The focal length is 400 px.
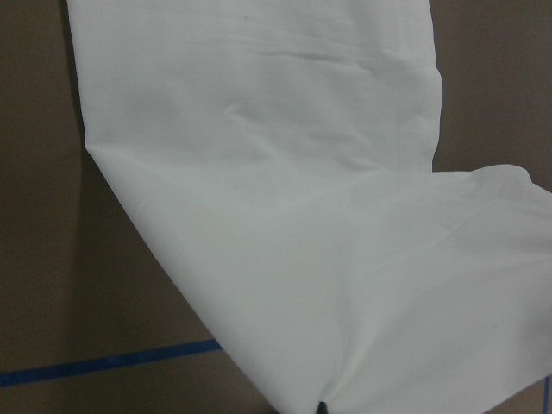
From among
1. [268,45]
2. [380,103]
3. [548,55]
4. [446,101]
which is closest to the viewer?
[268,45]

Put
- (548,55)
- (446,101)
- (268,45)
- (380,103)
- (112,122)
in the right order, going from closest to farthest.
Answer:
(112,122) → (268,45) → (380,103) → (446,101) → (548,55)

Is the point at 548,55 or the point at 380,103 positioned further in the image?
the point at 548,55

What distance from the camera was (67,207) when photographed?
0.288 metres

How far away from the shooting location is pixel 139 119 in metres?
0.300

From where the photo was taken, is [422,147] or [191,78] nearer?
[191,78]

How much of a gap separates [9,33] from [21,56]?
1.6cm

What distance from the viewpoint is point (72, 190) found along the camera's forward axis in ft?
0.944

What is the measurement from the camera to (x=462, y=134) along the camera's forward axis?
1.446ft

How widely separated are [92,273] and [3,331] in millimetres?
70

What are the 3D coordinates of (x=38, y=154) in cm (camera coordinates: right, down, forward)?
(-16.5, -3.8, 27.7)

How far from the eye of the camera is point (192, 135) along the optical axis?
314 mm

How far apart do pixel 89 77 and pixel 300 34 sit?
0.179 m

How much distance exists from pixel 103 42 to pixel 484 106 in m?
0.396

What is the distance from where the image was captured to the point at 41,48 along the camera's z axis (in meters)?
0.273

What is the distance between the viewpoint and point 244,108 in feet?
1.090

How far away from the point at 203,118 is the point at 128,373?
0.213 meters

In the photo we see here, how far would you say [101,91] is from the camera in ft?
0.949

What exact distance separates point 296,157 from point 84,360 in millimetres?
236

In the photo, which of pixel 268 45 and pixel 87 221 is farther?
pixel 268 45

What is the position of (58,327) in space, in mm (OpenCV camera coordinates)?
(-162, 88, 297)

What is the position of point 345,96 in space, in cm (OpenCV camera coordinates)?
(6.4, -10.6, 37.5)

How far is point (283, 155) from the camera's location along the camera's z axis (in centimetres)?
34.8
